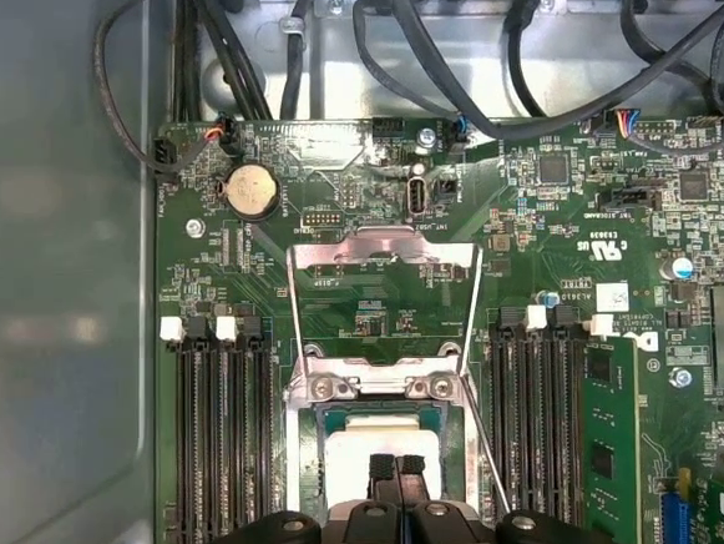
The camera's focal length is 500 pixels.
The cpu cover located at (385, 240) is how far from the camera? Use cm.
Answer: Somewhere near 20 cm.
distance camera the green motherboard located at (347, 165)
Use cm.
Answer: It's roughly 20 cm from the lens.
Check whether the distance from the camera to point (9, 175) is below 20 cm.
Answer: yes
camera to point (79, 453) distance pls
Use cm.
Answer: Roughly 15 cm from the viewpoint.
